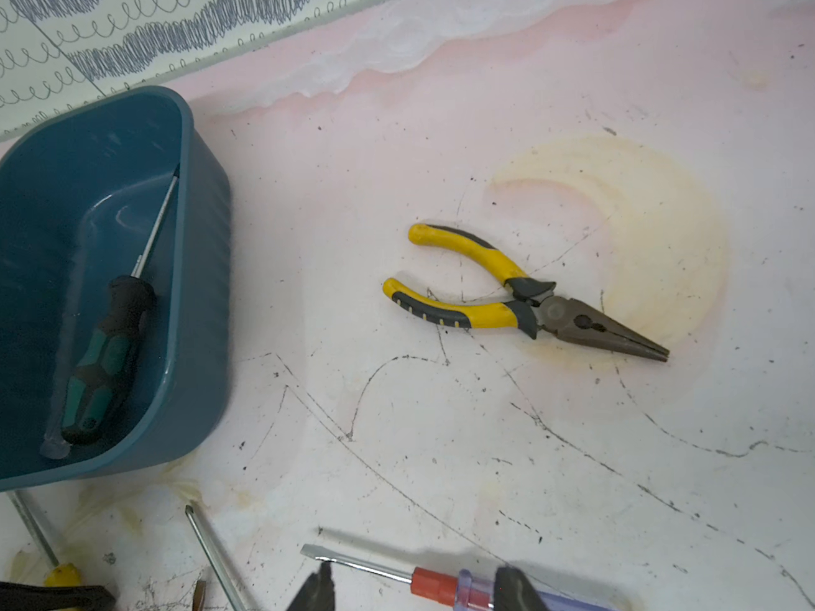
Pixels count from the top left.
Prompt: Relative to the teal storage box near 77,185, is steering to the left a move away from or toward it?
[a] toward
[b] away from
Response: a

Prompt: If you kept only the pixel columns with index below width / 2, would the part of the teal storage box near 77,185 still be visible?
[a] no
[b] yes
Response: b

